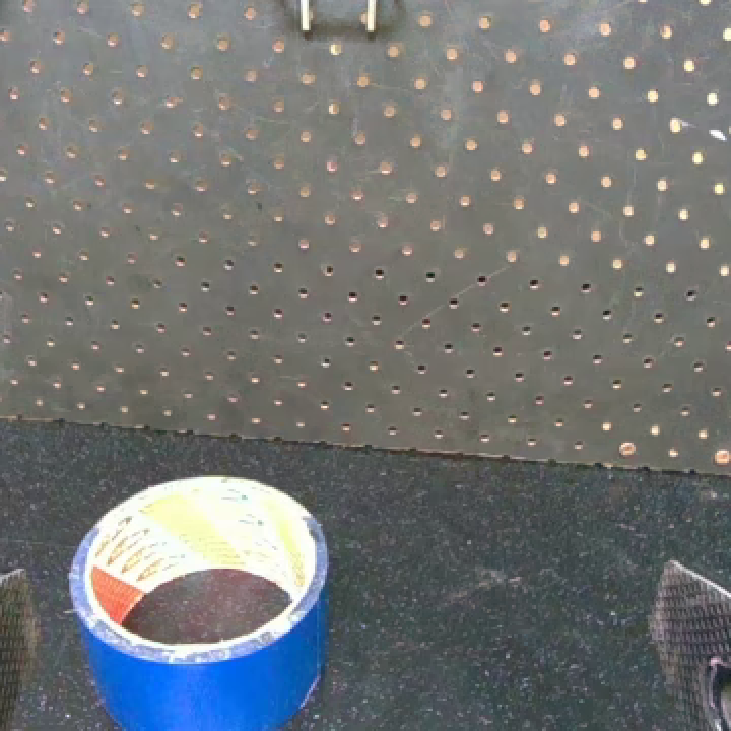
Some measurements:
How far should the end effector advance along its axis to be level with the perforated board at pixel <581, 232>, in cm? In the pointing direction, the distance still to close between the jaws and the perforated board at pixel <581, 232> is 23.6 cm.
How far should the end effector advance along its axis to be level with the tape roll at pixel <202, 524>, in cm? In the pointing direction, the distance still to close between the jaws and the tape roll at pixel <202, 524> is 13.9 cm.
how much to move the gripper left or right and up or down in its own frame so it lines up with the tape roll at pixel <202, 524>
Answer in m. The alignment correction needed for the tape roll at pixel <202, 524> in the end effector's frame is 0.063 m to the left and 0.113 m down.
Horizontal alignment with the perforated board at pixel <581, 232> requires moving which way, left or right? With respect to the fingers, the perforated board at pixel <581, 232> is located on the right.
